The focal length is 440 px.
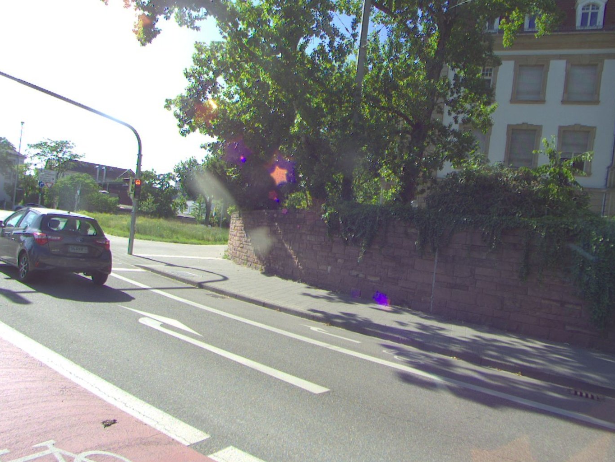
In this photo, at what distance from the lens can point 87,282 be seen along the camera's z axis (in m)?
10.3

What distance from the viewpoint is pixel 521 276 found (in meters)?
9.70

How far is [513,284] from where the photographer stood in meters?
9.90

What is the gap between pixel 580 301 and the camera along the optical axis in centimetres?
905

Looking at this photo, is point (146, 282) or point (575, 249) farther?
point (146, 282)

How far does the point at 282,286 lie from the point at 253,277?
1.76 metres

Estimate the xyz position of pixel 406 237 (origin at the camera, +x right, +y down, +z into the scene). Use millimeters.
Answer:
(2645, 178, 11845)

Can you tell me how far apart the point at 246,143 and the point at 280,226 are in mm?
3652

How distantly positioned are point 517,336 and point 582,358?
1.59 metres

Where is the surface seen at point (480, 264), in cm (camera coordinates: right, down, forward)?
(405, 76, 1036)

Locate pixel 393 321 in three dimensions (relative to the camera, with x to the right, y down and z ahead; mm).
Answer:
(1890, 1923, 9729)

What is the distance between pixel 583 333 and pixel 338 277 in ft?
21.7

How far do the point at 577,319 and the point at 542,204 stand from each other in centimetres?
298

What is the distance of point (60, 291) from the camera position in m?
8.72

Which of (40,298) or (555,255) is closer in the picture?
(40,298)

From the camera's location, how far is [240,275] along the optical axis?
15.4 metres

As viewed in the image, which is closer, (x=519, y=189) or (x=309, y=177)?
(x=519, y=189)

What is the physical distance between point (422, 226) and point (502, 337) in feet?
11.0

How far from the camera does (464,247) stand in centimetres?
1073

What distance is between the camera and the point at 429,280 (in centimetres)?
1123

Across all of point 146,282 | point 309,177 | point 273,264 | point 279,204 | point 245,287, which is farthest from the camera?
point 279,204

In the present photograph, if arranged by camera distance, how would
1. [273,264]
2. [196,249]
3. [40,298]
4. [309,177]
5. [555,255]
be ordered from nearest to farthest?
[40,298]
[555,255]
[309,177]
[273,264]
[196,249]

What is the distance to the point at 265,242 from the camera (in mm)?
17692
